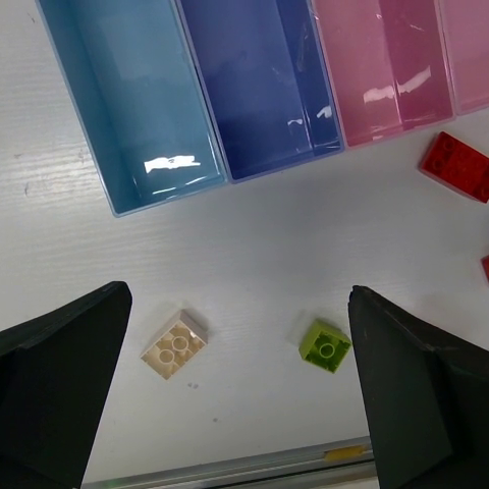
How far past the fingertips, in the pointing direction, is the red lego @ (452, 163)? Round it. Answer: 17 cm
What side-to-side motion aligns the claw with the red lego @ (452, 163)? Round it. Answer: 16 cm to the right
